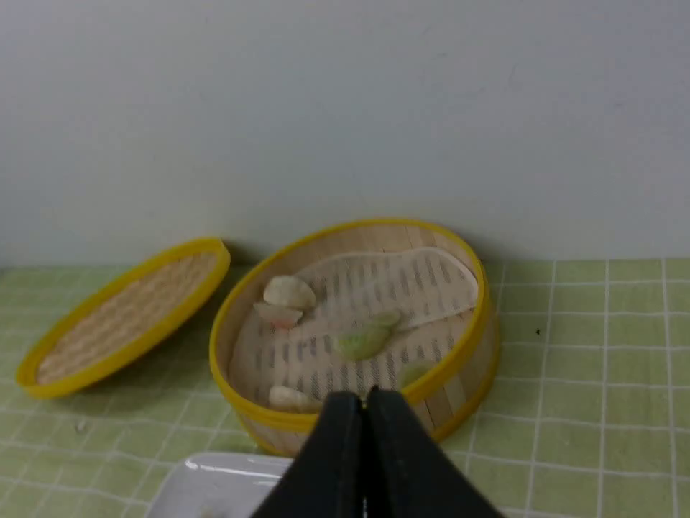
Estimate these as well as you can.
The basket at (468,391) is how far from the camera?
About 0.523m.

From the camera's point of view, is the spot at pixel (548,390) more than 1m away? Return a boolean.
False

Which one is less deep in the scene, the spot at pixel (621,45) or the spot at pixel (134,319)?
The spot at pixel (621,45).

